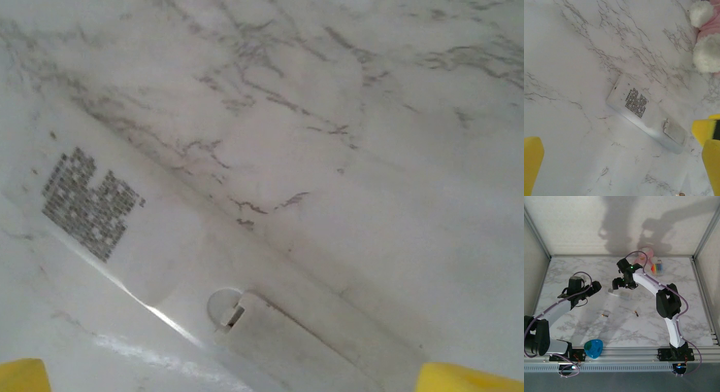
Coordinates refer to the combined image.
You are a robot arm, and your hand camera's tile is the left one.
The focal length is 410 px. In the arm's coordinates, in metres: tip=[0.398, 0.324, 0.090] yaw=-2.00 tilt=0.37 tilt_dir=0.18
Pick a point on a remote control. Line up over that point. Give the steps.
Remote control: at (199, 284)
Going straight down, the gripper lands at: (266, 305)
Error right in the picture ≈ -0.025 m
Error up in the picture ≈ 0.007 m
Picture right, in the arm's axes = (cos(yaw), sin(yaw)) = (cos(-2.00), sin(-2.00)) = (-0.416, -0.909)
Picture up, in the arm's axes = (-sin(yaw), cos(yaw)) = (0.909, -0.416)
Move = error right × picture right + error up × picture up = -0.025 × (-0.416, -0.909) + 0.007 × (0.909, -0.416) = (0.017, 0.020) m
Goal = tip + move = (0.398, 0.324) + (0.017, 0.020) = (0.415, 0.344) m
Length of the move = √(0.017² + 0.020²) = 0.026 m
Lined up to begin with (within 0.02 m)? 0.026 ≥ 0.02, so no
